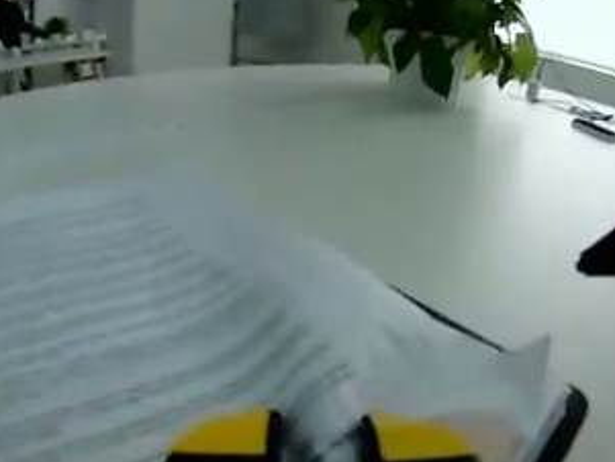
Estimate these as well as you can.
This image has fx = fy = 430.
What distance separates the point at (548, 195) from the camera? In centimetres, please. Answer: approx. 34.2 cm
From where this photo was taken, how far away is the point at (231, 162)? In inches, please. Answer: approx. 14.3 in
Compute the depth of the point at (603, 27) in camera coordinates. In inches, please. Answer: approx. 64.3 in
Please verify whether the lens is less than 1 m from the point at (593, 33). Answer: no
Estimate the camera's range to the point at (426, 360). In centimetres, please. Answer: approx. 14.3 cm
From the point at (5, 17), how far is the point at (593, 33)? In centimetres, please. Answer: approx. 477.1 cm
